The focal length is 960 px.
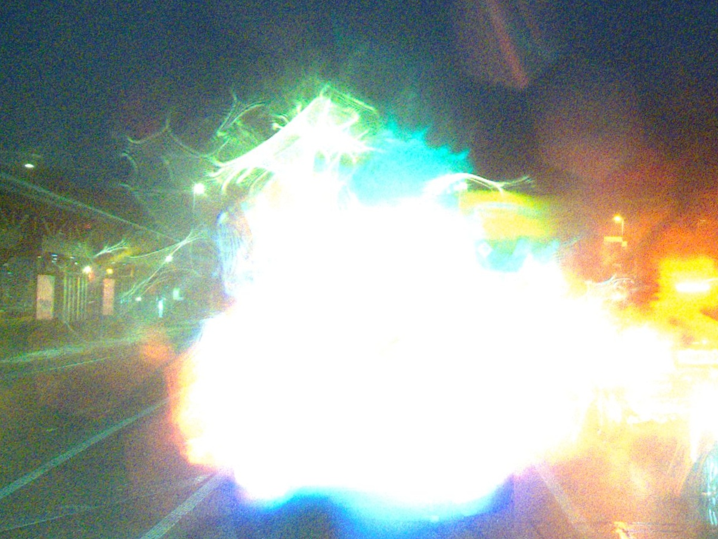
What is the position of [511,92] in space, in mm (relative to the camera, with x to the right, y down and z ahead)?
(7763, -8571, 48868)

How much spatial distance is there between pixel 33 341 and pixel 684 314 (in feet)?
65.3

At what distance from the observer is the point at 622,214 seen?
44446mm

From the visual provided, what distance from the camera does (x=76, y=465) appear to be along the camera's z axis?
910cm

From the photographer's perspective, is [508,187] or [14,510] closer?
[14,510]

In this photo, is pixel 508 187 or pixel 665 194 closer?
pixel 665 194

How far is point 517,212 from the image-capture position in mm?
49588

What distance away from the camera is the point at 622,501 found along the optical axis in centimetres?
727

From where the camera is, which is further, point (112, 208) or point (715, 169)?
point (112, 208)

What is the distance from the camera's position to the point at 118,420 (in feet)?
39.4

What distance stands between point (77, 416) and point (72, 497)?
5.31m

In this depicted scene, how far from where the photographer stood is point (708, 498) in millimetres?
6186

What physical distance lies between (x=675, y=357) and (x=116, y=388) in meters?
10.1

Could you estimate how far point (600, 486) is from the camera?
775cm

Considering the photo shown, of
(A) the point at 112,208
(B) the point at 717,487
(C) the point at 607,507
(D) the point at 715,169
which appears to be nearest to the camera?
(B) the point at 717,487

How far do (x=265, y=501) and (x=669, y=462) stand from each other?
5.14 metres

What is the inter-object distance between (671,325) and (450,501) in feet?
16.1

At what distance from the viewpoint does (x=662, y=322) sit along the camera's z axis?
9.63 meters

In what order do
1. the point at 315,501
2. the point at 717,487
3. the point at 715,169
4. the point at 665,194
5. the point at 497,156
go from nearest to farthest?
the point at 315,501 < the point at 717,487 < the point at 715,169 < the point at 665,194 < the point at 497,156

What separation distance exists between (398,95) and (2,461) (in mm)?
5503

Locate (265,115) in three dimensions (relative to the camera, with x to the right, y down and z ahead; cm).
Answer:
(-223, -351, 2338)

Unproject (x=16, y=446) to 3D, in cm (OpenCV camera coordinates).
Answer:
(-344, 171, 998)

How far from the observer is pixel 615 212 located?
155 feet
